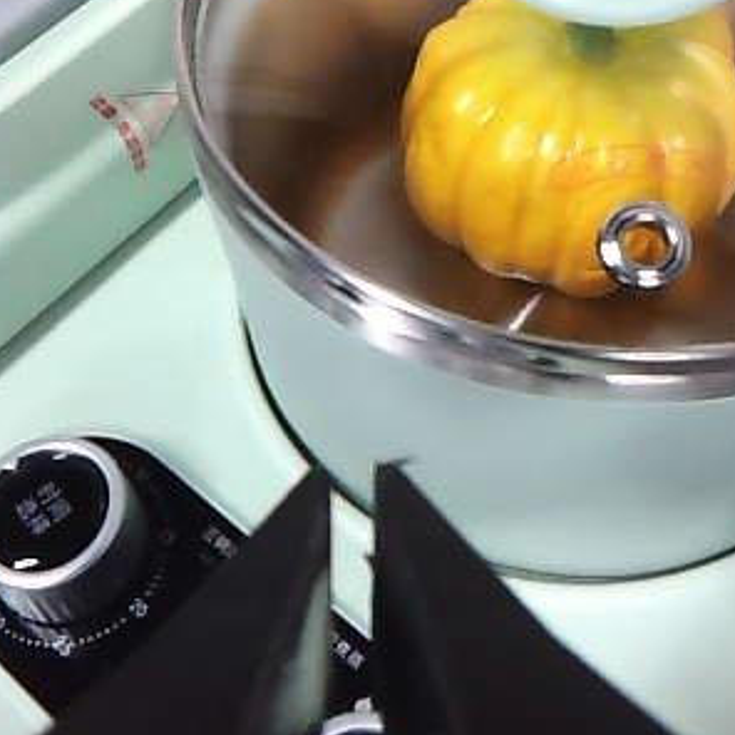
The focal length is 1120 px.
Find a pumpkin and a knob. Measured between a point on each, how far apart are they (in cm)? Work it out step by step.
Pumpkin: pixel (540, 122), depth ≈ 24.4 cm
Knob: pixel (55, 520), depth ≈ 22.7 cm
Offset in the image plane ≈ 13.0 cm
Depth offset = 24.4 - 22.7 = 1.7 cm
Straight-line distance = sqrt(offset in the image plane^2 + depth offset^2) = sqrt(13.0^2 + 1.7^2) = 13.1 cm
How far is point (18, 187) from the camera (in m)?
0.26
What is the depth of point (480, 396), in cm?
17.8
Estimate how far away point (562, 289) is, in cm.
26.6
